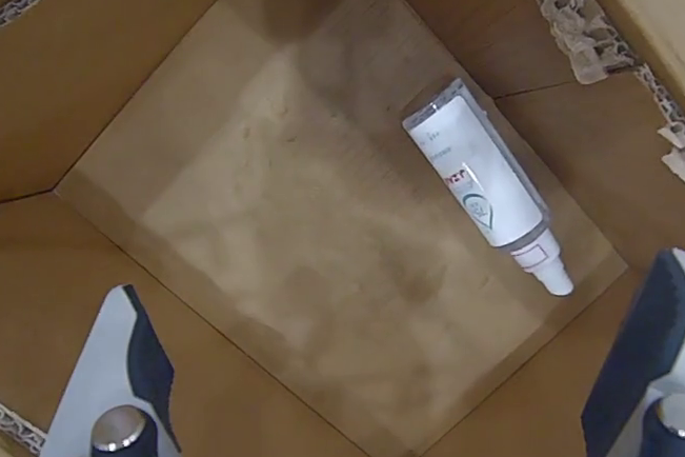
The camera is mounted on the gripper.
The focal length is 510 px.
> Is the white bottle too wide to fit in the gripper, which opens to 2 inches? Reply YES or NO.
NO
> To place the white bottle at the horizontal centre of the image, should we move it left or right?
left
